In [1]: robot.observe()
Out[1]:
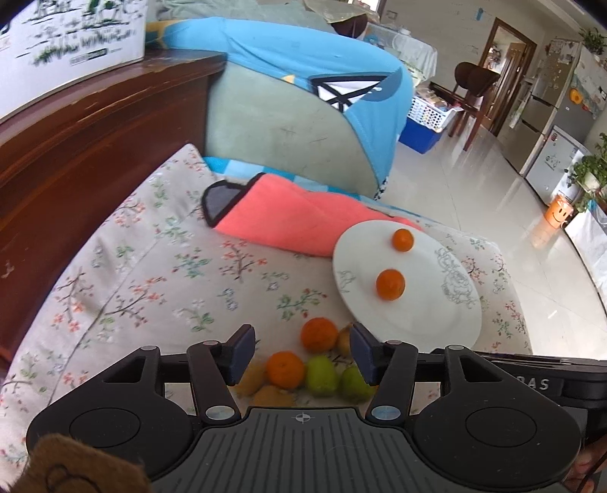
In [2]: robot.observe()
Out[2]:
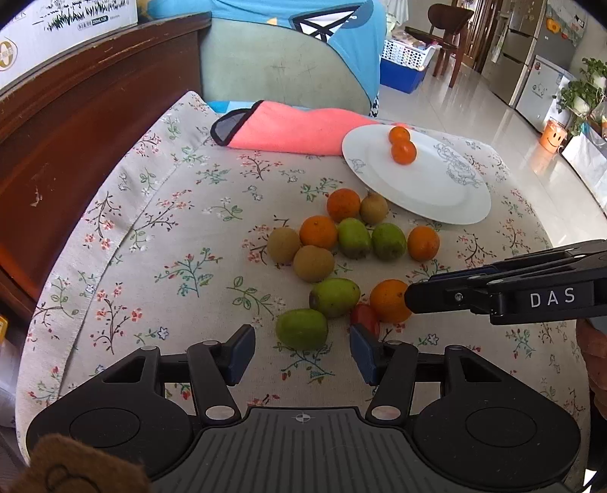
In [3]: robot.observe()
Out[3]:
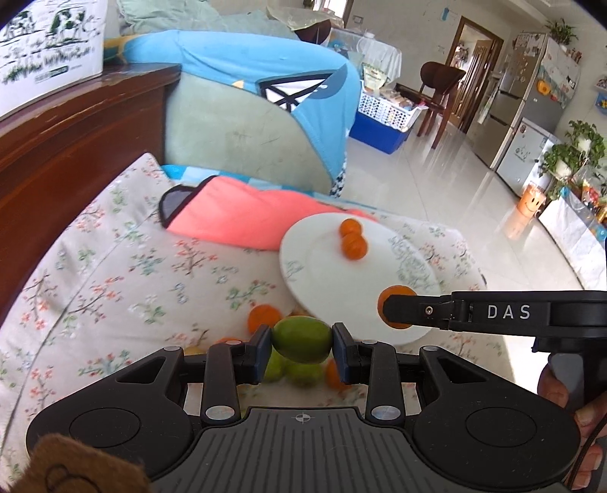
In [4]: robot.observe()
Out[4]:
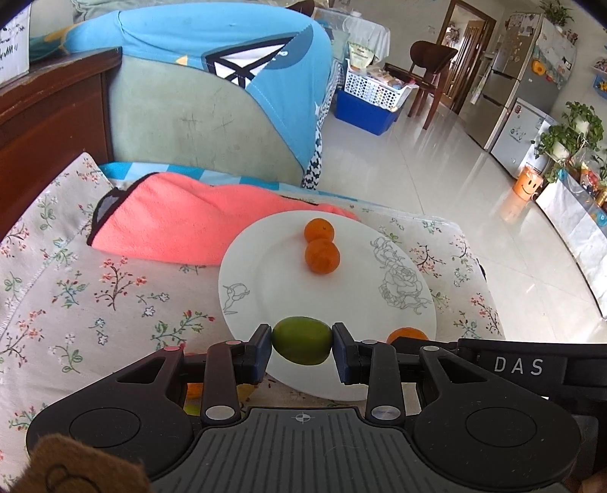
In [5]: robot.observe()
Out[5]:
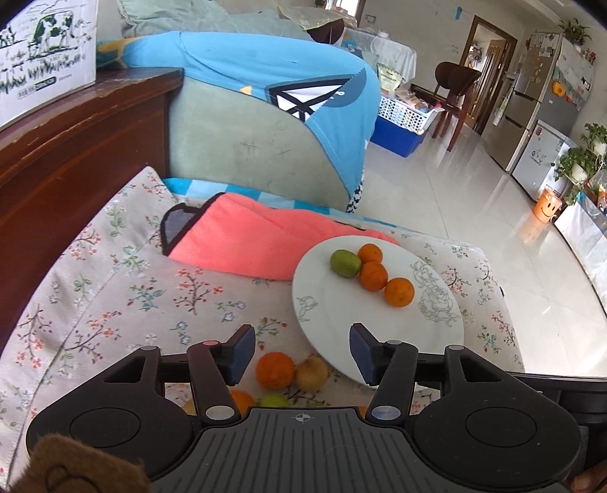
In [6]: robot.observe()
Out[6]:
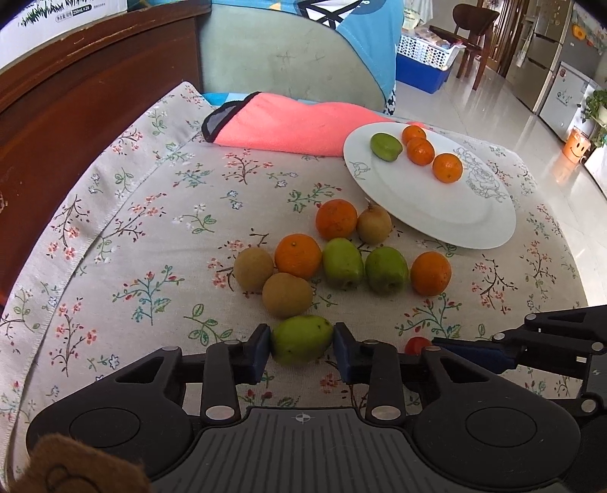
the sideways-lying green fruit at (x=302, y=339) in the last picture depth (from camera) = 14cm
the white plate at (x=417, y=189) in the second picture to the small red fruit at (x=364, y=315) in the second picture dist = 19cm
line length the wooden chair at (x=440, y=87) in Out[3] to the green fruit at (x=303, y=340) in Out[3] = 269cm
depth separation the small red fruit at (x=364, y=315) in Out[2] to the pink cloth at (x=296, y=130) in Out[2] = 14cm
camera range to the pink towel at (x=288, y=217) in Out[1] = 33cm
